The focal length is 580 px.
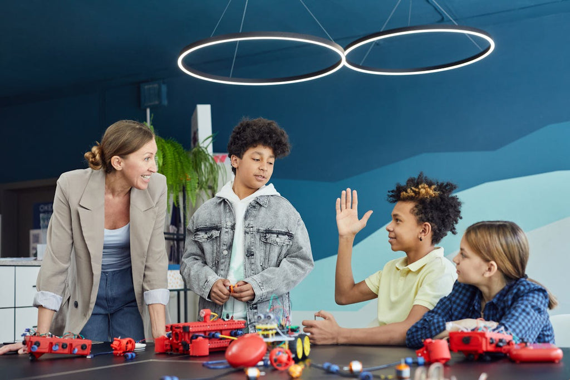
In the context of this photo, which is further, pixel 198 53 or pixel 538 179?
pixel 198 53

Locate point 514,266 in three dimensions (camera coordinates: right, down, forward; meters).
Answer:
(0.68, 0.22, 1.73)

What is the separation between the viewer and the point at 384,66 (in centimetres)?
490

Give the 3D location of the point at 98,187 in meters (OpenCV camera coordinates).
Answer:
(-0.66, -0.01, 2.05)

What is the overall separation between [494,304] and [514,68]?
10.6 ft

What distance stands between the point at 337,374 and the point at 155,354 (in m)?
0.62

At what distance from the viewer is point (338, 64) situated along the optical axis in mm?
3561

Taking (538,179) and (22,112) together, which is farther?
(22,112)

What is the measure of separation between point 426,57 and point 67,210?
3.53m

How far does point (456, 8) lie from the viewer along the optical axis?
4.45m

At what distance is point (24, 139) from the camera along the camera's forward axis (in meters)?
6.59

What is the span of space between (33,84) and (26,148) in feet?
2.74

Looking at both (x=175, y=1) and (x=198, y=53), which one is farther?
(x=198, y=53)

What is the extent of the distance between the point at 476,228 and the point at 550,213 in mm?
2781

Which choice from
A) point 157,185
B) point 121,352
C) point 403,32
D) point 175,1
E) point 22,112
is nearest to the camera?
point 121,352

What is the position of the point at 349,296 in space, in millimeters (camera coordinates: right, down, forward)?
(267, 443, 2428)

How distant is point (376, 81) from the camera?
16.1ft

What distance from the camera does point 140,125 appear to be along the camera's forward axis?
2.10 m

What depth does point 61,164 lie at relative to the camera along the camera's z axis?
6.33 meters

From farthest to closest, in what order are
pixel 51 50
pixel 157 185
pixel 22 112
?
pixel 22 112 → pixel 51 50 → pixel 157 185

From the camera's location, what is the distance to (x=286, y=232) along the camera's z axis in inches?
88.5

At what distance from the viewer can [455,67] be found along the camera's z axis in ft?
12.0

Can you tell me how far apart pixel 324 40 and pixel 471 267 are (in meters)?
1.70
